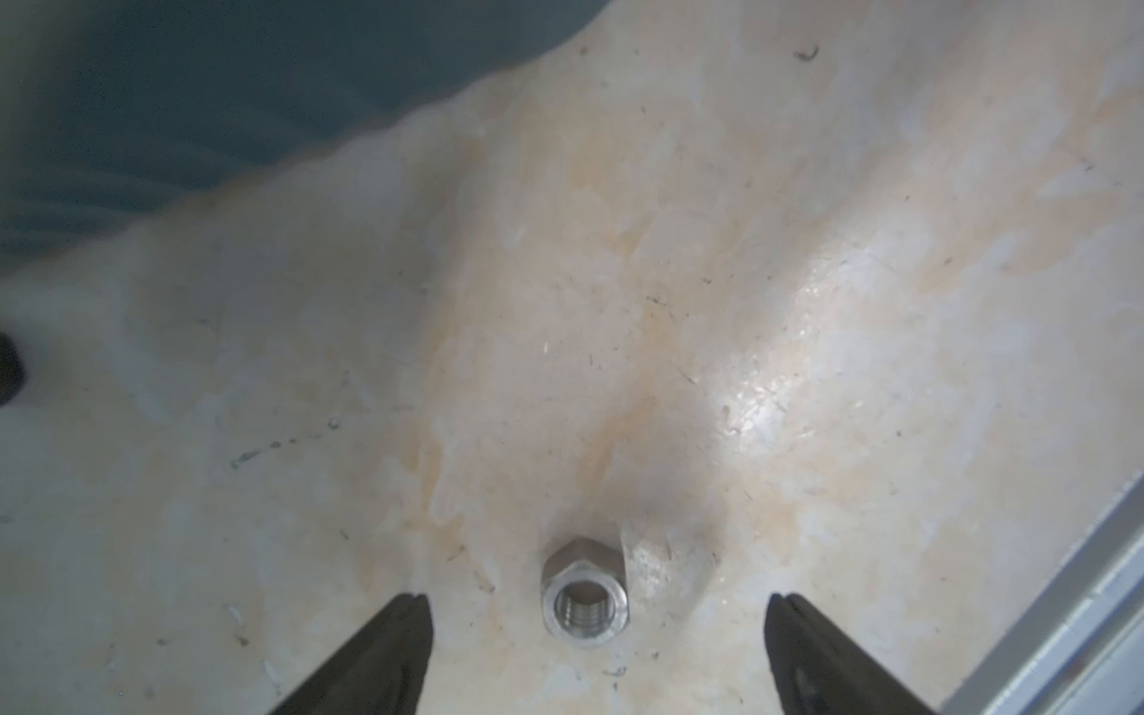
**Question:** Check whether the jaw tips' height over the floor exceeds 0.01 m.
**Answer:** yes

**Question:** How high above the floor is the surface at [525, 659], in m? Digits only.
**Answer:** 0.000

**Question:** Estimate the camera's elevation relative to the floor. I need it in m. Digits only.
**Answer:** 0.104

